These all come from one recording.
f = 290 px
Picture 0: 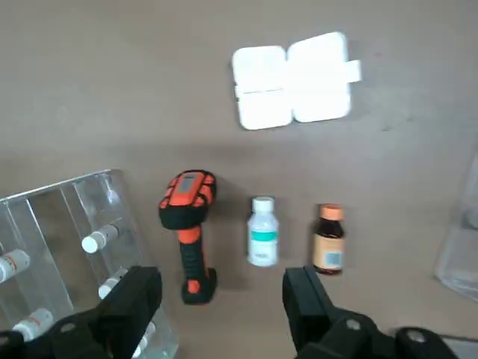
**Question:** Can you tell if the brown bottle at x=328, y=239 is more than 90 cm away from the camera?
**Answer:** no

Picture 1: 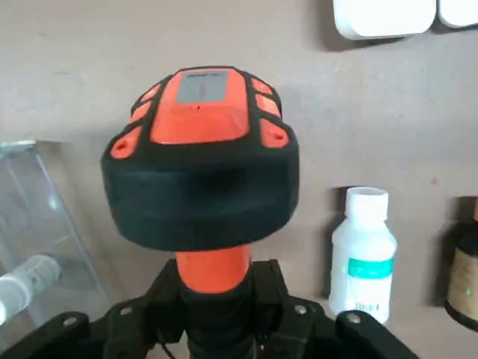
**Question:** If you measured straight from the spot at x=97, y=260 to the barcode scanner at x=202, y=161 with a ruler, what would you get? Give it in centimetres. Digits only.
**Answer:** 22.6

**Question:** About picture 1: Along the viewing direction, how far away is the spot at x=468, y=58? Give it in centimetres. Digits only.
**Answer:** 21.0

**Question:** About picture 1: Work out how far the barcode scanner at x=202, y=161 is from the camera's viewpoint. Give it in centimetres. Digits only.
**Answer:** 7.3

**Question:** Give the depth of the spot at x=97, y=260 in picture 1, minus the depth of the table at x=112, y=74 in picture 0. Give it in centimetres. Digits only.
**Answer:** -19.9

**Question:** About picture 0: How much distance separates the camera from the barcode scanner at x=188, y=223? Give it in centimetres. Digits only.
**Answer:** 38.2

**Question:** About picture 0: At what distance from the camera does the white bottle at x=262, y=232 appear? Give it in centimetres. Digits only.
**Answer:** 42.2

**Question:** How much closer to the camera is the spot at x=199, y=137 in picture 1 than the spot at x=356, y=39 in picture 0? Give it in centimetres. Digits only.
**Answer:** 31.1

